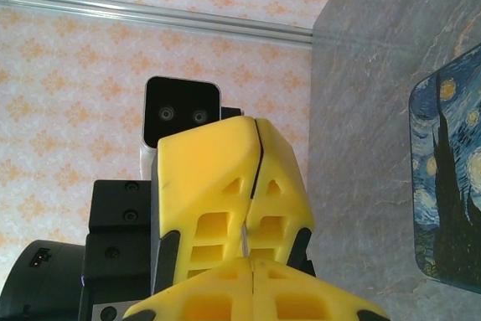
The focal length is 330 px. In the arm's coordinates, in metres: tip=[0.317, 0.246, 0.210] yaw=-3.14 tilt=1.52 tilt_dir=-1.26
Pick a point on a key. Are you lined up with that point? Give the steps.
Key: pixel (245, 244)
Spot straight below the gripper: (256, 273)
Gap right in the image ~ -0.002 m
Gap up in the image ~ 0.011 m
Image right, in the arm's axes = (cos(yaw), sin(yaw)) = (cos(-3.14), sin(-3.14)) = (-1.000, -0.002)
Image up, in the arm's axes = (-sin(yaw), cos(yaw)) = (0.002, -1.000)
Move = gap right * image right + gap up * image up = -0.002 * (-1.000, -0.002) + 0.011 * (0.002, -1.000) = (0.002, -0.011) m
New position = tip + move = (0.317, 0.246) + (0.002, -0.011) = (0.319, 0.235) m
Distance to move = sqrt(0.002**2 + (-0.011)**2) = 0.011 m
Lined up (within 0.02 m)? 0.011 < 0.02, so yes
